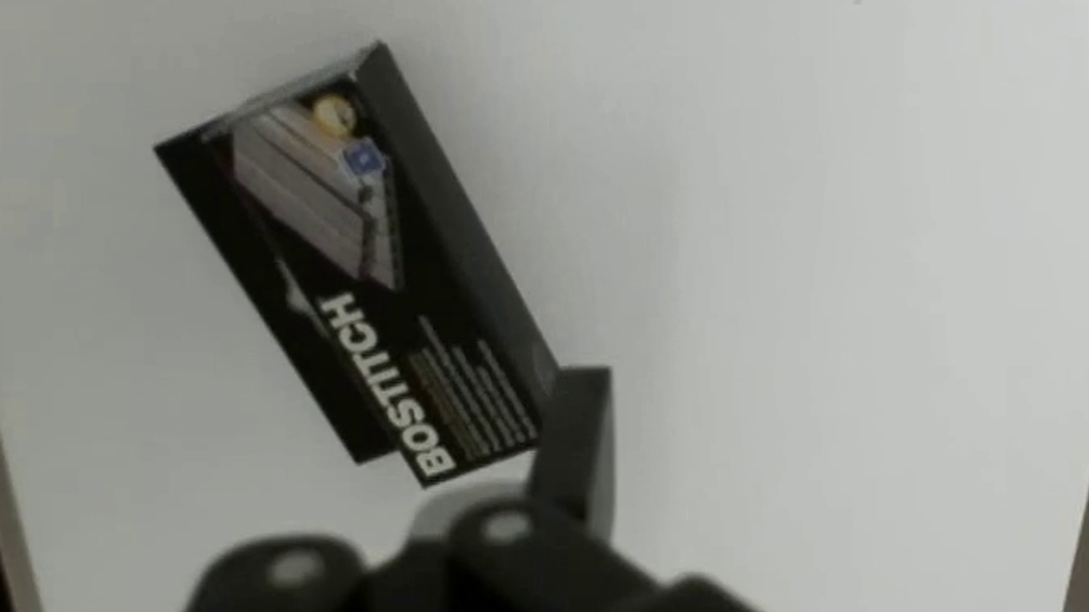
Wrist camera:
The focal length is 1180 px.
The black box length, in meters?
0.111 meters
Say the depth of the black box. (Unit: meters)
0.285 meters
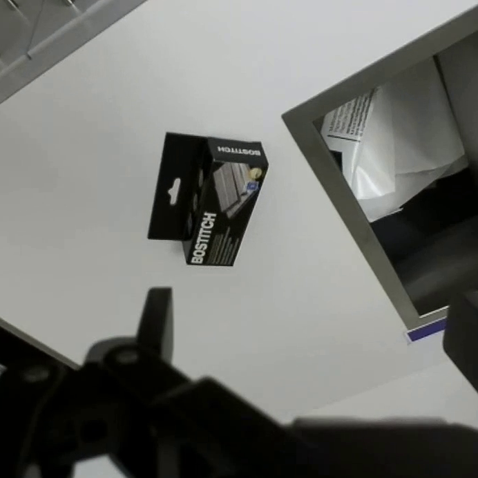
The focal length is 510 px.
Say the depth of the black box. (Unit: meters)
0.353 meters
